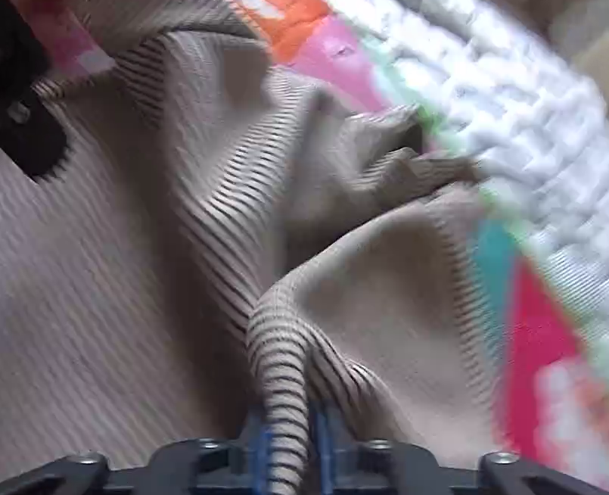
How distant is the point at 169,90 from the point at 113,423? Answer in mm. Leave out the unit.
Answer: 117
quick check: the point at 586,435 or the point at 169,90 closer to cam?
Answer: point at 169,90
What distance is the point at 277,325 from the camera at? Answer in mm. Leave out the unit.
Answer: 142
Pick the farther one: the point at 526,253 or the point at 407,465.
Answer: point at 526,253
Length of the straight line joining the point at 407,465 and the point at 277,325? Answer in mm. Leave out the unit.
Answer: 62
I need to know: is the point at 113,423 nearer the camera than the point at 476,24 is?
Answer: Yes
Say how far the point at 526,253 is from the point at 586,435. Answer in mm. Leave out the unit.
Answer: 131
